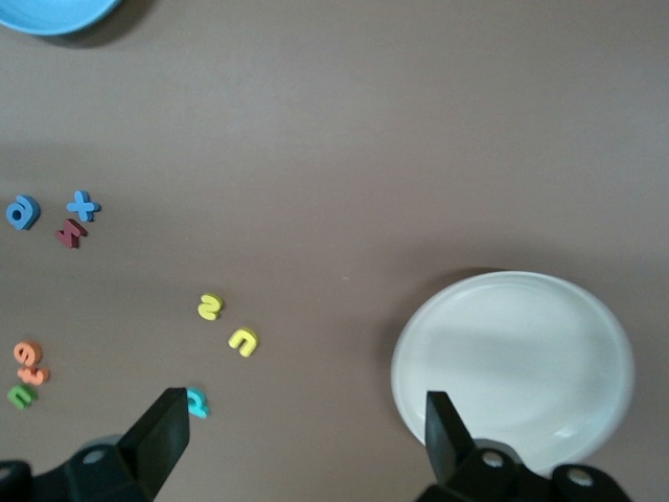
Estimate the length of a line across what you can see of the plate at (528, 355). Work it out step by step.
Real span ≈ 20.2 cm
Edges: (399, 338), (631, 396)
Span in pixels = √((631 − 399)² + (396 − 338)²) = 239 px
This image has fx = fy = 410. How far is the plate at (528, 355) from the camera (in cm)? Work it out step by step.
Distance from the camera = focal length × real span ÷ span in pixels = 410 × 20.2 ÷ 239 = 34.7 cm
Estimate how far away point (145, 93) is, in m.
0.371
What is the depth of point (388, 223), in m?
0.364
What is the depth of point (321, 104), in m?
0.352
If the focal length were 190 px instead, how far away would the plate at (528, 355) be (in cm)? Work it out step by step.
Distance from the camera = focal length × real span ÷ span in pixels = 190 × 20.2 ÷ 239 = 16.1 cm
